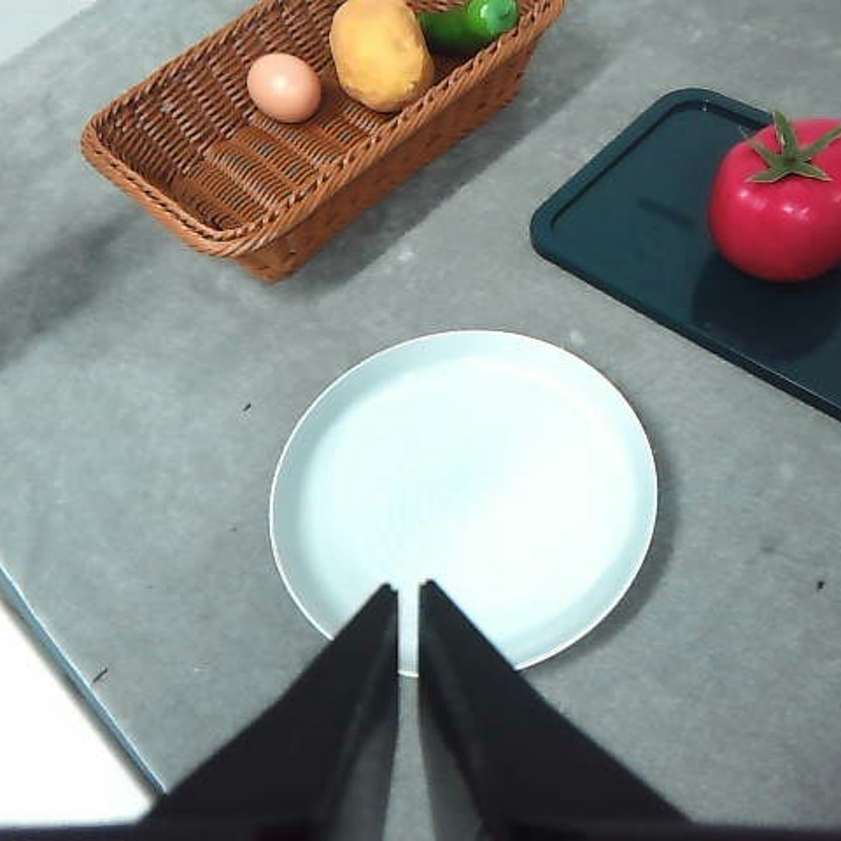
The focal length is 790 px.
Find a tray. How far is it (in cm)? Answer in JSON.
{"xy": [654, 237], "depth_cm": 45.5}
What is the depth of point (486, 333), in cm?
42.4
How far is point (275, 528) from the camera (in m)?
0.387
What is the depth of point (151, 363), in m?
0.488
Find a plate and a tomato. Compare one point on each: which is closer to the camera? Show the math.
Plate: pixel (340, 456), depth ≈ 41.7 cm
Tomato: pixel (794, 197), depth ≈ 37.3 cm
Comparison: 37.3 < 41.7
Closer to the camera: tomato
